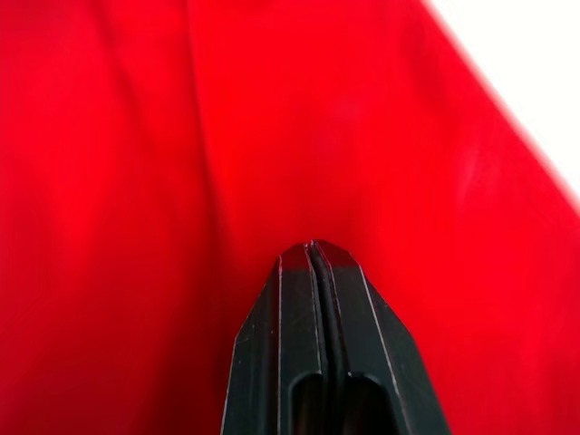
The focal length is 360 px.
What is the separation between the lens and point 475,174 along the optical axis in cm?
10.5

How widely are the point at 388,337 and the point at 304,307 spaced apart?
0.60 inches

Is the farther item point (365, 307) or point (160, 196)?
point (160, 196)

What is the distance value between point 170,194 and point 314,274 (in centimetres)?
4.9

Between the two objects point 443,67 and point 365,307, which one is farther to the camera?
point 443,67

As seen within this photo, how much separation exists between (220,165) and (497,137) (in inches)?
3.38

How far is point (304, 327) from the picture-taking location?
0.061 m

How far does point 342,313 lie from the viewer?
0.204ft

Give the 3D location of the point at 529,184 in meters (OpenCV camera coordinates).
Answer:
(0.071, -0.009, 0.102)

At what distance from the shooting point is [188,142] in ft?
0.342

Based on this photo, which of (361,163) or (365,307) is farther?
(361,163)

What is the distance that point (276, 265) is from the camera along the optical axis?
0.078m

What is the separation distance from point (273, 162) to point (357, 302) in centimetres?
5.4

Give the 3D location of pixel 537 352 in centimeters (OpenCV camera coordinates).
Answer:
(5.9, 3.2, 8.3)

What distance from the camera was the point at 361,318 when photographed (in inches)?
2.45

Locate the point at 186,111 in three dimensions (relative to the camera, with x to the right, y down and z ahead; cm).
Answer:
(-3.1, -3.2, 10.9)

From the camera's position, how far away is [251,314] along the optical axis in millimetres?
67

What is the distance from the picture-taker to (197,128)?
10.6cm

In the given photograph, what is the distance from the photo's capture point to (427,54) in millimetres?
122
